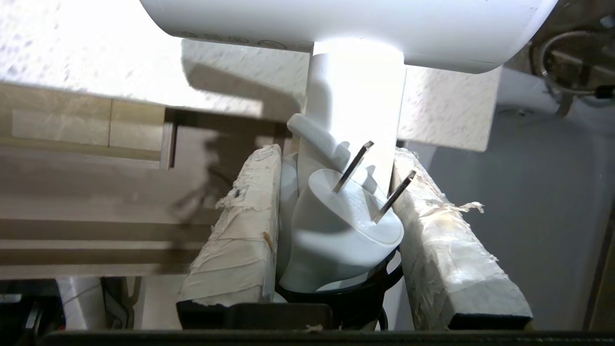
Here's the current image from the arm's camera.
Query: From the camera's point of view, is point x=32, y=198 more than 200 centimetres away?
Options: No | Yes
Result: No
Query: From the camera's point of view, is point x=16, y=259 more than 26 centimetres away?
Options: No | Yes
Result: Yes
Query: From the camera's point of view, is point x=146, y=294 more than 53 centimetres away?
Options: Yes | No
Result: Yes
Query: From the camera's point of view, is point x=457, y=87 more than 50 centimetres away?
Options: No | Yes
Result: No
Query: From the camera's point of view, is point x=127, y=130 more than 60 centimetres away?
Options: Yes | No
Result: Yes
Query: From the camera's point of view, is point x=287, y=82 more than 12 centimetres away?
Options: No | Yes
Result: Yes
Query: What distance is point x=80, y=300 from the camera at?
Options: 41 centimetres | 74 centimetres
Result: 74 centimetres
Query: Estimate the real-world distance between point x=80, y=300 and point x=127, y=130.
Options: 68 centimetres | 47 centimetres
Result: 47 centimetres
